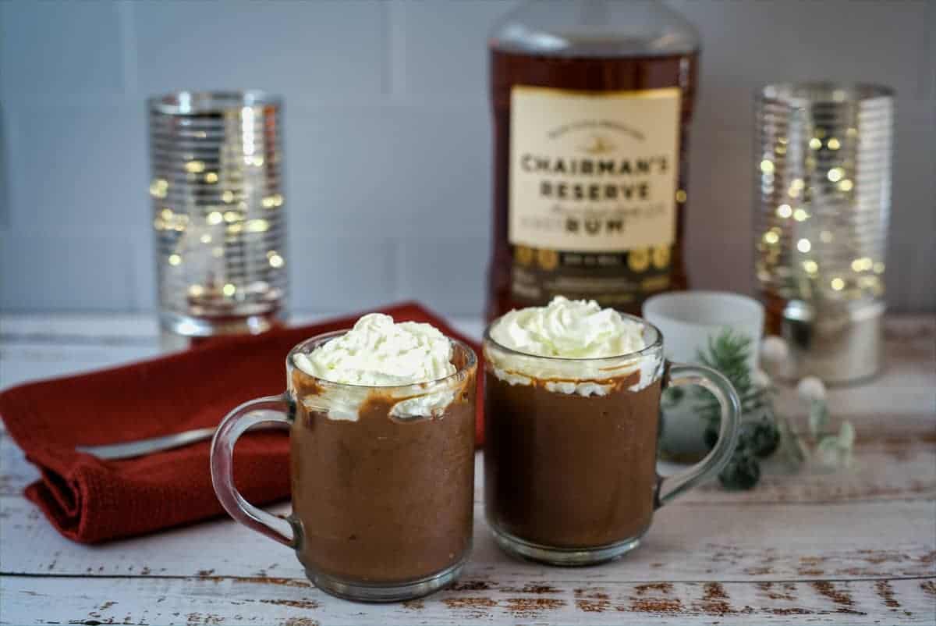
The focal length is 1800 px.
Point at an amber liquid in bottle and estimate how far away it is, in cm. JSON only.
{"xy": [591, 264], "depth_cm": 89.5}
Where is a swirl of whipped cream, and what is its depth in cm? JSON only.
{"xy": [569, 346], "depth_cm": 67.8}
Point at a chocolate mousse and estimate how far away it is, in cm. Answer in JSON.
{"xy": [570, 430], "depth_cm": 67.3}
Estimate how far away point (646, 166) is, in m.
0.881
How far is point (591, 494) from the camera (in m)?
0.682
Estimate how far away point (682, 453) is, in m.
0.791
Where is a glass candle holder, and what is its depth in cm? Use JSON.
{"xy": [824, 223], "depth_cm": 88.8}
